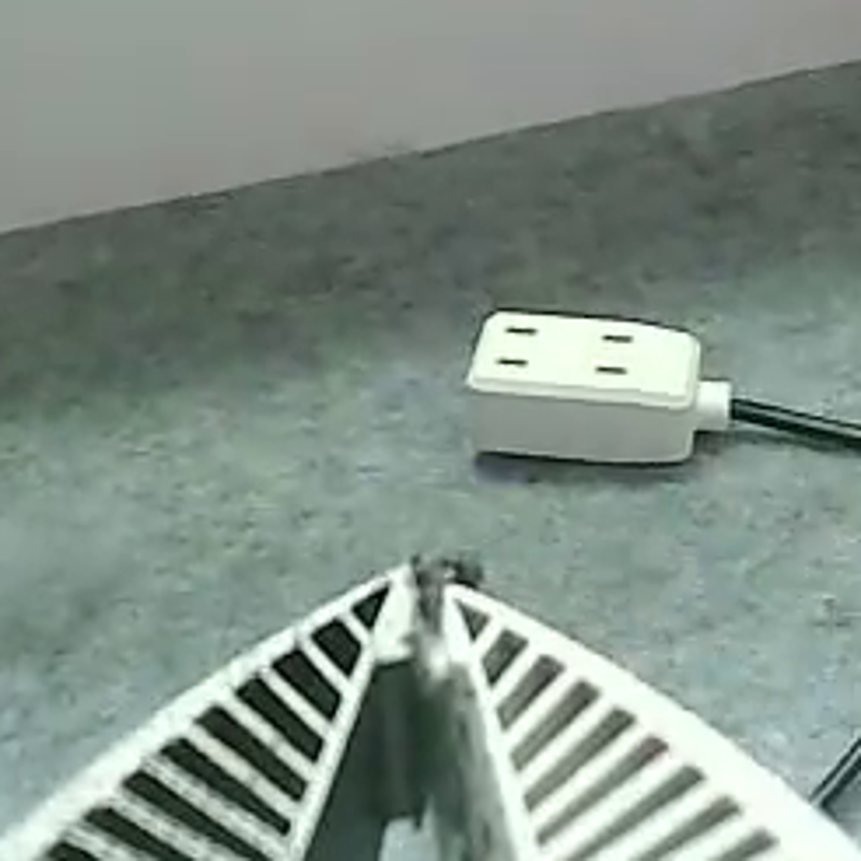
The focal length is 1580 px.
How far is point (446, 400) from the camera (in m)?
0.372
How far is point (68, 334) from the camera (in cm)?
41.9
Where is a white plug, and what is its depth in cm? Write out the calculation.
Location: (579, 390)
Opposite edges: (467, 378), (724, 402)
Apparent span = √((724 − 467)² + (402 − 378)²) = 258 px
Actual span ≈ 5.6 cm
Depth = focal length × actual span ÷ apparent span = 1580 × 5.6 ÷ 258 = 34.3 cm
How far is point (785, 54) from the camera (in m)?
0.481
